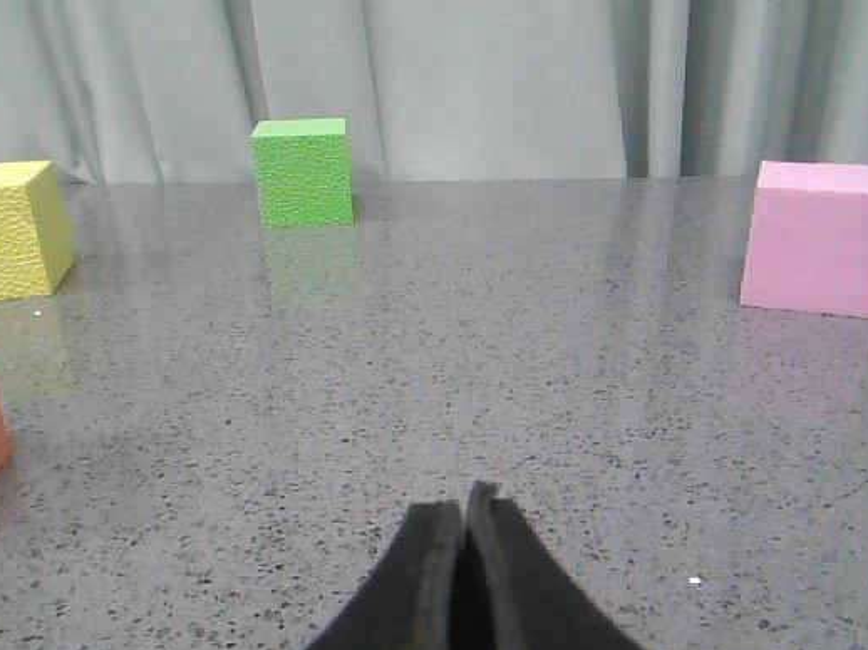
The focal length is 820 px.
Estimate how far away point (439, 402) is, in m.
0.324
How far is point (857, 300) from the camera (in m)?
0.388
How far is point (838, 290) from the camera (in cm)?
39.0
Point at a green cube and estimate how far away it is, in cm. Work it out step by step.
Location: (300, 154)
Opposite edges: (257, 175), (349, 169)
Size in the image = sqrt((349 - 257)**2 + (175 - 169)**2) = 92 px
Actual size ~ 6.0 cm
Distance = focal length * actual size / size in the image = 820 * 6.0 / 92 = 53.5 cm
